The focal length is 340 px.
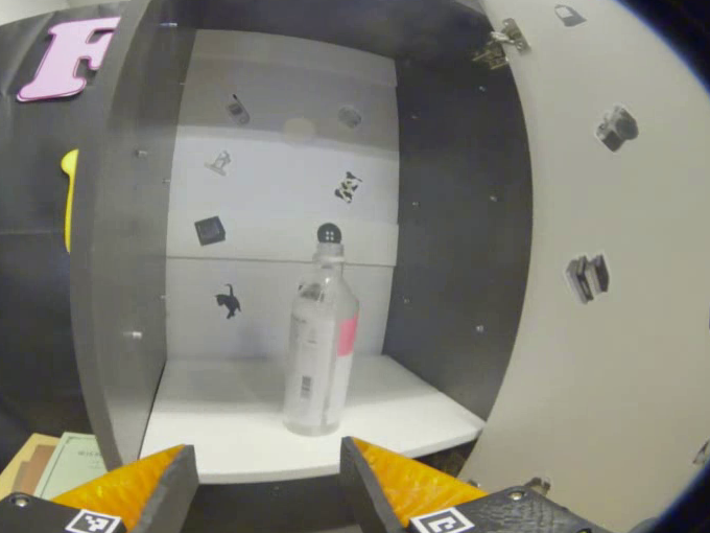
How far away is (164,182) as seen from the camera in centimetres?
35.9

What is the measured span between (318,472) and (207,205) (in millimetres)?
418

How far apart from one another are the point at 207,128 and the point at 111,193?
34.3 centimetres

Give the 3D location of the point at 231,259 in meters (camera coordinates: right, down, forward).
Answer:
(-0.181, -0.012, 0.466)

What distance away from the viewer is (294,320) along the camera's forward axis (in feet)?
0.993

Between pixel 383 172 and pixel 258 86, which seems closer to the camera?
pixel 258 86

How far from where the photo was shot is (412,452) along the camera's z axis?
291mm

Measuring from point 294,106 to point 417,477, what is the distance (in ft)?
1.854

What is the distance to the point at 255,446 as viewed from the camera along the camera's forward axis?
0.869ft

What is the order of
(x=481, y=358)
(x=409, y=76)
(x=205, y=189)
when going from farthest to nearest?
(x=409, y=76)
(x=205, y=189)
(x=481, y=358)

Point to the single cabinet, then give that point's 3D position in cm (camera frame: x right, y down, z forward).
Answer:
[124, 245], at (-16.7, -2.0, 20.2)

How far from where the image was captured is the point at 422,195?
51.6 centimetres

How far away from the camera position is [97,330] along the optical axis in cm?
14.2

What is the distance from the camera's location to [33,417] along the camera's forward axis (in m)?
0.410

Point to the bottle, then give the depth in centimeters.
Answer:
[320,346], 29.4 centimeters

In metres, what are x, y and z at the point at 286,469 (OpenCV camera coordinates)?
(-0.048, 0.201, 0.237)

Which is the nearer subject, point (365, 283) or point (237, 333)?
point (237, 333)

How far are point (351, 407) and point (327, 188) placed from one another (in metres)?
0.369

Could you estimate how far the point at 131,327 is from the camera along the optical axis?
0.729 feet
